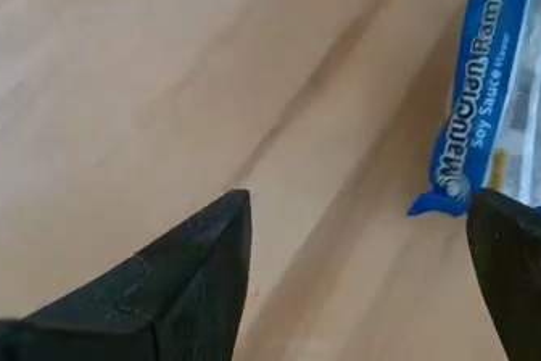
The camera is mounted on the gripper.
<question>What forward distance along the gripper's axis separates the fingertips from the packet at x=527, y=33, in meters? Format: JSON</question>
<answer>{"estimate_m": 0.144}</answer>
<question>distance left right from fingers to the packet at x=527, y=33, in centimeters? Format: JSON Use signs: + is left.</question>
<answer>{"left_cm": -8.7}</answer>
